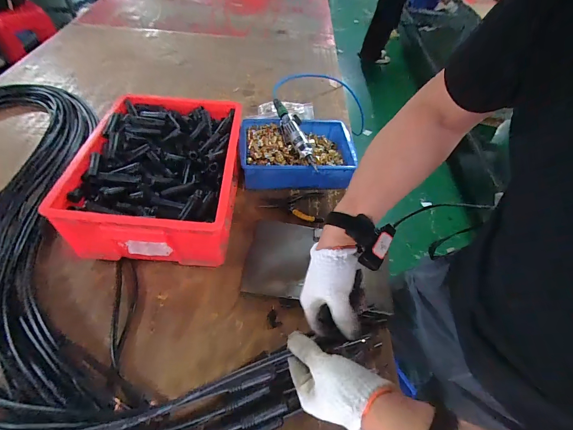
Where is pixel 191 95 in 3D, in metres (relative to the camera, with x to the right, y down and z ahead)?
(-0.355, -0.445, 1.104)

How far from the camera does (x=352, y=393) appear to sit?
32.6cm

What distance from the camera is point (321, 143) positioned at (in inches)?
34.04

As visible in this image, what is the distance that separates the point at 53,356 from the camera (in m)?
0.483

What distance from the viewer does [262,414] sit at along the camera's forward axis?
435 millimetres

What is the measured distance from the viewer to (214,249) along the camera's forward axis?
0.575 m

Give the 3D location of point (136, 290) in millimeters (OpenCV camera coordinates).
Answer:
(-291, 147, 576)

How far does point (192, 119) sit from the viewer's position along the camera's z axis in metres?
0.699

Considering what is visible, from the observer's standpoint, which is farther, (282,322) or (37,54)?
(37,54)

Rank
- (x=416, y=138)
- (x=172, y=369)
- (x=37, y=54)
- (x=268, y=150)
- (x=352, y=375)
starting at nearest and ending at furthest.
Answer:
(x=352, y=375) < (x=416, y=138) < (x=172, y=369) < (x=268, y=150) < (x=37, y=54)

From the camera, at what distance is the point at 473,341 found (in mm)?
436

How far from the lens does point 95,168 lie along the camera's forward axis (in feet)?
1.830

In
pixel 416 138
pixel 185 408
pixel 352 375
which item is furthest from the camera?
pixel 185 408

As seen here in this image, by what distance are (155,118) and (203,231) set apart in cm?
35.1

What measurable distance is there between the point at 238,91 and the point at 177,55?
44.5 centimetres

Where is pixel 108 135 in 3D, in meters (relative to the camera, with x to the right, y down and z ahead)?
(-0.381, -0.170, 0.634)

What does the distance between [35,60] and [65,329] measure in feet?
3.782

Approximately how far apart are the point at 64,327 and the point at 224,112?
560mm

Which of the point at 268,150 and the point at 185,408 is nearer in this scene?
the point at 185,408

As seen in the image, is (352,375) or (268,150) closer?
(352,375)

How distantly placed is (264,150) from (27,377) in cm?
61.0

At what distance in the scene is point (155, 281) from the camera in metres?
0.583

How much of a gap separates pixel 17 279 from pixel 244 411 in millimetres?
489
